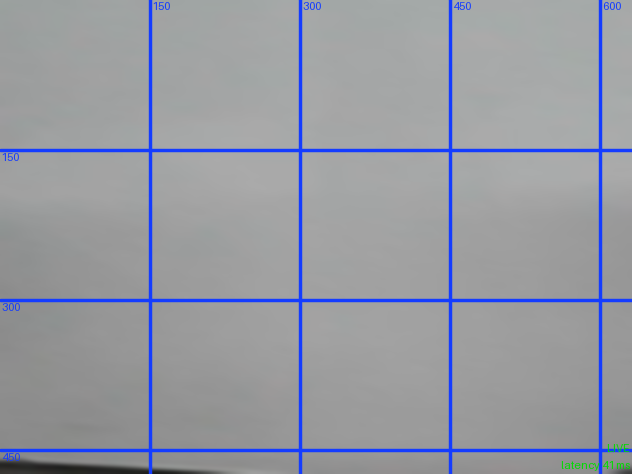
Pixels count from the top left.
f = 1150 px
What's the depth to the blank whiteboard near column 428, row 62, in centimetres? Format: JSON {"estimate_cm": 24.6}
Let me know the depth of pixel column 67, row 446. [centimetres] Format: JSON {"estimate_cm": 36.0}
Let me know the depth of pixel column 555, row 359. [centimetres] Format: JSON {"estimate_cm": 28.0}
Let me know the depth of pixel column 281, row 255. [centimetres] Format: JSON {"estimate_cm": 29.0}
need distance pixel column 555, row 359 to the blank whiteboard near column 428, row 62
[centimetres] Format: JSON {"estimate_cm": 8.3}
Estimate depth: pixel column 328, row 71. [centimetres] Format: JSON {"estimate_cm": 25.6}
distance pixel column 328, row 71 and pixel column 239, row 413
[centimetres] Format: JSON {"estimate_cm": 11.5}
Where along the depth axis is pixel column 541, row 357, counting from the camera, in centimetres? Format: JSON {"estimate_cm": 28.1}
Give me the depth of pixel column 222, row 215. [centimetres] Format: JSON {"estimate_cm": 28.9}
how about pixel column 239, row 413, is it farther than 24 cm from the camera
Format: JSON {"estimate": true}
